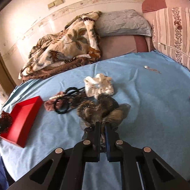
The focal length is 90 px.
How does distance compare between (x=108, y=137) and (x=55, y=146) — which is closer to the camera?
(x=108, y=137)

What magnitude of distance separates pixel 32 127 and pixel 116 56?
0.614 meters

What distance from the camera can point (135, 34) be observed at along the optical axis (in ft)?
1.551

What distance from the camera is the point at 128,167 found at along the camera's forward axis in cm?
4.3

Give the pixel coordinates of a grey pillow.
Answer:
[121,21]

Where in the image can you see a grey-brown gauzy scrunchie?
(102,108)

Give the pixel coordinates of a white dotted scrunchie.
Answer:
[98,86]

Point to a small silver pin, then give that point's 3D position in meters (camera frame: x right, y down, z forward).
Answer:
(152, 69), at (0.246, -0.116, 0.321)

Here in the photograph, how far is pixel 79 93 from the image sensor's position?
280 millimetres

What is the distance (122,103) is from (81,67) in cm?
38.7

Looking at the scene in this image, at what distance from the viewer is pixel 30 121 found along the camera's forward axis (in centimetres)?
26.6

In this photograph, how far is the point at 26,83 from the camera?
630 mm

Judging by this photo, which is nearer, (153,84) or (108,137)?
(108,137)

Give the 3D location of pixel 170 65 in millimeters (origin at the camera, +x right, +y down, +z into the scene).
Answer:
(373, -157, 311)

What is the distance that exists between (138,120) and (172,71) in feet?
1.010

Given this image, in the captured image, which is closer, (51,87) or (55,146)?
(55,146)

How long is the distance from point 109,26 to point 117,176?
2.174 ft

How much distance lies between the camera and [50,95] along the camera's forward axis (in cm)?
38.8

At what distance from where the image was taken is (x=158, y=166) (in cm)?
3.8

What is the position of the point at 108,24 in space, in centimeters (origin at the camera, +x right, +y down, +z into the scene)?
(7.6, -45.0, 43.3)

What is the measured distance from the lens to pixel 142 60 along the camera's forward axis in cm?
40.4
